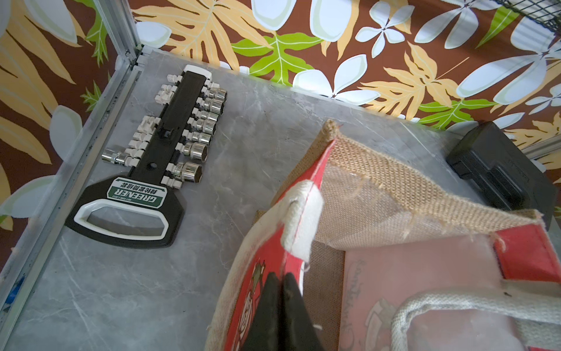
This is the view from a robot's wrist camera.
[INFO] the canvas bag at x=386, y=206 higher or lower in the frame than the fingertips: higher
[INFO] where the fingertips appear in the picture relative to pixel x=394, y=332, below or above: above
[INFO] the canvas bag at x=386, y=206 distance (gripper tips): 12.1cm
